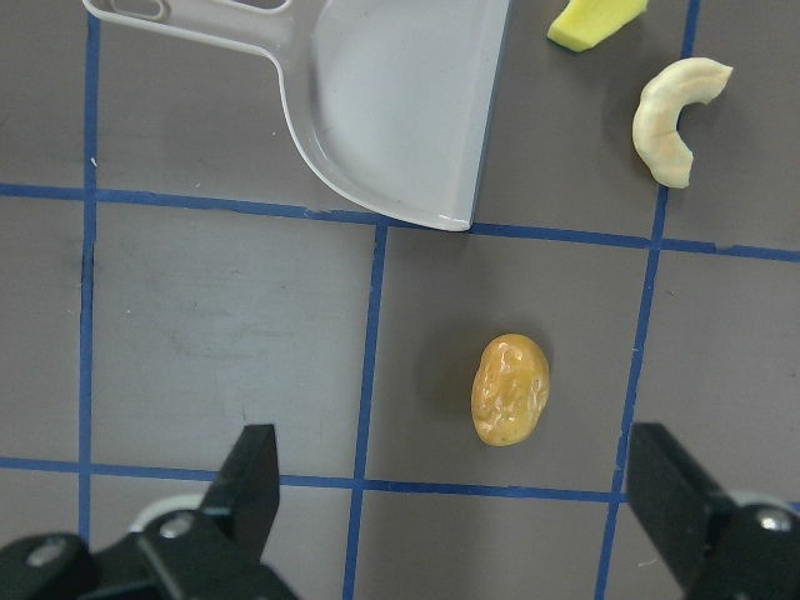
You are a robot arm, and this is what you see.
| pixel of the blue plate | can't see any blue plate |
| beige dustpan pixel | column 400, row 101 |
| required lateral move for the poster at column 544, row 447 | not visible |
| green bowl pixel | no green bowl in this image |
